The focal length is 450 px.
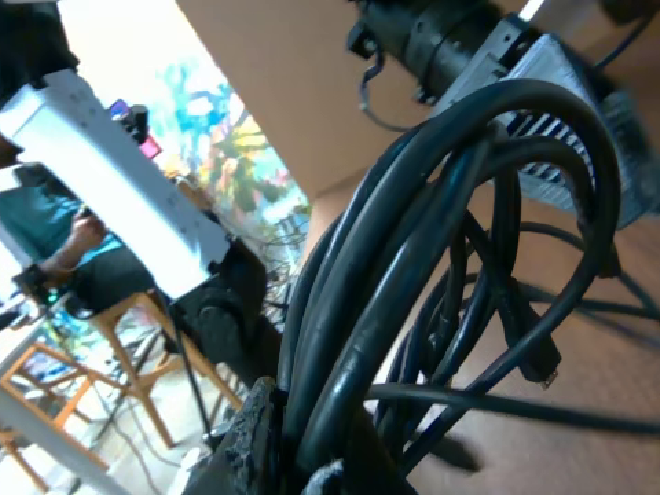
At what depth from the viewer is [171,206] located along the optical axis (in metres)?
0.362

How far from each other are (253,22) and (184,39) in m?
1.826

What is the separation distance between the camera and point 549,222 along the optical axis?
47.2 centimetres

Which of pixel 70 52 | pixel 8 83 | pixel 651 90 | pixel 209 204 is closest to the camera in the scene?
pixel 8 83

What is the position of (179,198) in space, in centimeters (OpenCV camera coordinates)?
(-12.9, -4.2, 37.6)

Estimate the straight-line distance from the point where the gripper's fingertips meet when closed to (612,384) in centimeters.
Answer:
28.9

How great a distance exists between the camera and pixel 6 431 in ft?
7.623

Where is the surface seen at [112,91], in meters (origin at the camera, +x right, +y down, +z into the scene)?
(-1.259, -0.901, 2.495)

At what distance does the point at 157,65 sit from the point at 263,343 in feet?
8.050

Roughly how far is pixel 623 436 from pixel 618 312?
0.102m

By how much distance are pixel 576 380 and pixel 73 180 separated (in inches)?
15.66

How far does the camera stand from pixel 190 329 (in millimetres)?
391

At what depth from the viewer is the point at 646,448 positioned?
264 millimetres

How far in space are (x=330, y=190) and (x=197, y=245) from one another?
0.595m

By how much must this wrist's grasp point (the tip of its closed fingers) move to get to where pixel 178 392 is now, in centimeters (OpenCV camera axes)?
(-78.6, 71.9, 218.2)

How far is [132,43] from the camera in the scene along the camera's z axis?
2366mm

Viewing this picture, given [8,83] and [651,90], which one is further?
[651,90]

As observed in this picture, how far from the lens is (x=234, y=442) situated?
0.213 ft

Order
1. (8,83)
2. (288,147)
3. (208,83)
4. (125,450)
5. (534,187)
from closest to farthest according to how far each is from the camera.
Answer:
(534,187) → (8,83) → (288,147) → (125,450) → (208,83)

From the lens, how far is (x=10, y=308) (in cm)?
213.6

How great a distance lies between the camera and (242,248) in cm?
41.8

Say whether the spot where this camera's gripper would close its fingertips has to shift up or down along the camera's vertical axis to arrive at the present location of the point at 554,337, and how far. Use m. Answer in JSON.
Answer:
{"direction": "down", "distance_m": 0.036}

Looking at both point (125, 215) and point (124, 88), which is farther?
point (124, 88)

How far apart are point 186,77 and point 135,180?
236.8cm

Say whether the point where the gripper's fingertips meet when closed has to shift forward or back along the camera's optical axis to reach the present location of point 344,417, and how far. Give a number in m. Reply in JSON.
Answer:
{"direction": "back", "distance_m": 0.022}

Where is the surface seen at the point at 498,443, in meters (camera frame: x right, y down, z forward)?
(0.115, 0.135, 0.313)
